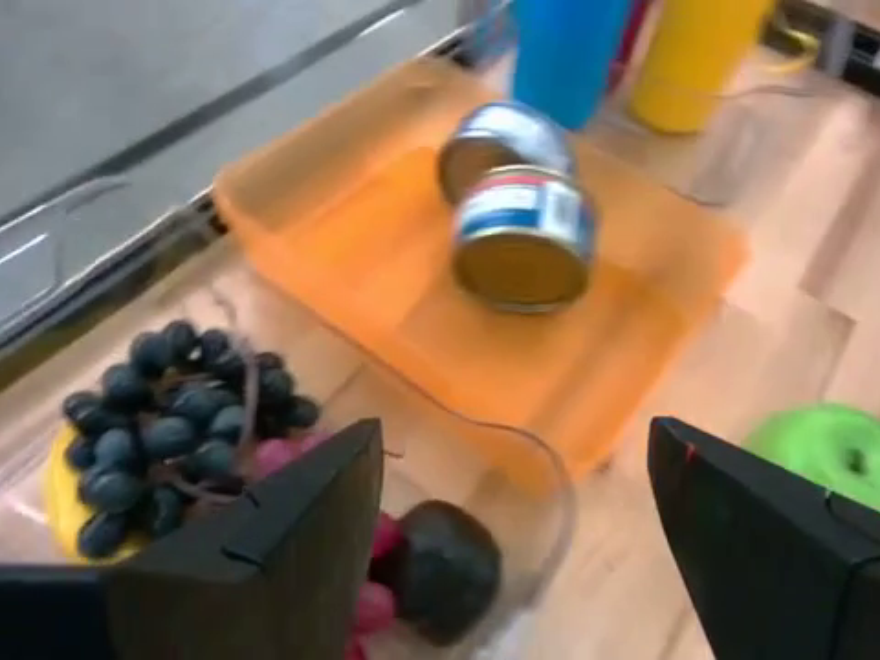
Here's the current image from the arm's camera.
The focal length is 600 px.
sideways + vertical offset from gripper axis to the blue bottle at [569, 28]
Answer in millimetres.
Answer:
Right 56 millimetres, up 113 millimetres
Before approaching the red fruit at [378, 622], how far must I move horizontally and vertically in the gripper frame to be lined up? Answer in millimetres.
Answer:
Left 44 millimetres, down 121 millimetres
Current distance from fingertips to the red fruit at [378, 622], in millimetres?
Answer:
Around 149 millimetres
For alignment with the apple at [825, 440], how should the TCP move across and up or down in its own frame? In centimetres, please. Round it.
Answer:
Right 15 centimetres, down 8 centimetres
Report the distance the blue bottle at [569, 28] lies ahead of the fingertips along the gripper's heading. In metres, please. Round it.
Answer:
Around 0.34 metres
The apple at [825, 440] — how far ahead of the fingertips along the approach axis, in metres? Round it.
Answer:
Around 0.13 metres
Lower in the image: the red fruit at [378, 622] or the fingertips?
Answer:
The red fruit at [378, 622]
